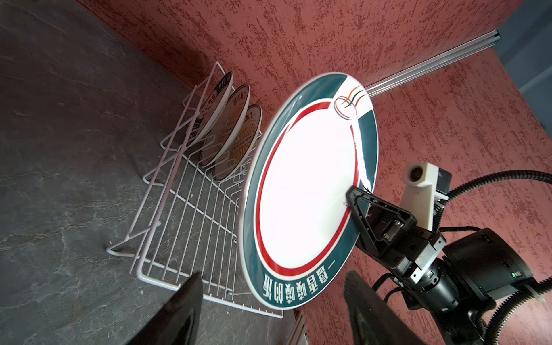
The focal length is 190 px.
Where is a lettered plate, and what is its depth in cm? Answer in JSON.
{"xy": [315, 156], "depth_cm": 18.0}
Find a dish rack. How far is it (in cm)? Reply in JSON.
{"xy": [185, 219], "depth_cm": 38.2}
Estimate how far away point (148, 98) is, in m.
0.387
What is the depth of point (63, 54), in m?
0.270
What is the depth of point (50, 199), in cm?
21.7
